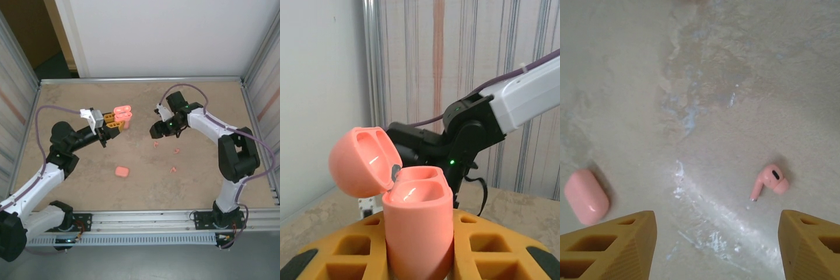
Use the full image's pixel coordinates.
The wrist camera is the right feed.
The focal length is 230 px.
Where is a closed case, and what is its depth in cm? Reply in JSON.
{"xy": [586, 196], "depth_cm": 24.6}
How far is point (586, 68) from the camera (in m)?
0.259
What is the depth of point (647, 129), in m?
0.223
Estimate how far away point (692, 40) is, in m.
0.195
